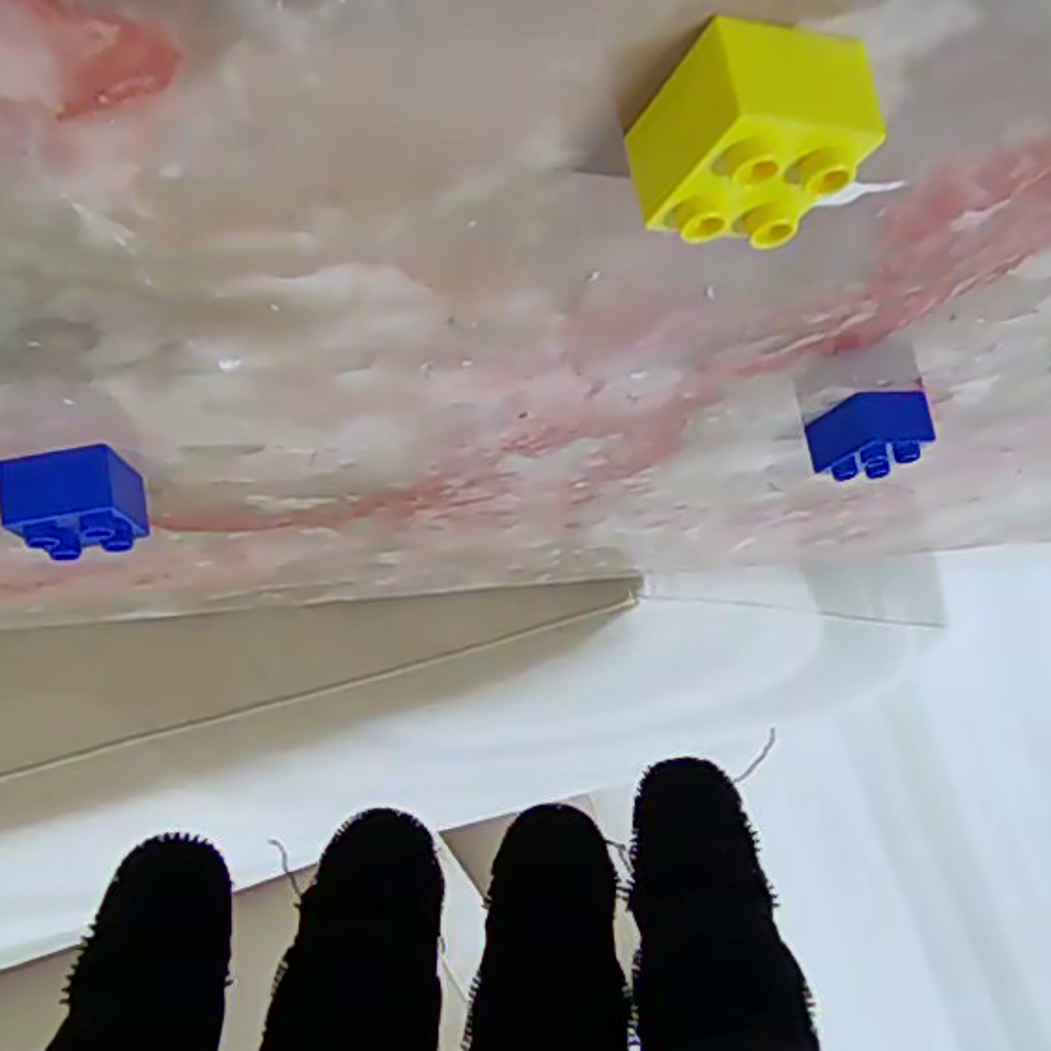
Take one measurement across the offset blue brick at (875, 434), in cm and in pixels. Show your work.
Real size ≈ 4.3 cm
Opposite edges: (809, 445), (932, 425)
Size in the image = √((932 - 809)² + (445 - 425)²) = 125 px
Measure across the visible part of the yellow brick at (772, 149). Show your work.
Real size ≈ 3.7 cm
Opposite edges: (673, 74), (831, 193)
Size in the image = √((831 - 673)² + (193 - 74)²) = 198 px
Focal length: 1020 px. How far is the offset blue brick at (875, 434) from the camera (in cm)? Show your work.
Depth = focal length · real size / size in the image = 1020 · 4.3 / 125 = 35.1 cm
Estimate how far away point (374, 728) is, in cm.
50.1
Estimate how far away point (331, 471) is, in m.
0.34
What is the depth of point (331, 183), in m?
0.19
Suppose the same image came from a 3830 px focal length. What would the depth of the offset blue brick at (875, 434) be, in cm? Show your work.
Depth = focal length · real size / size in the image = 3830 · 4.3 / 125 = 131.8 cm
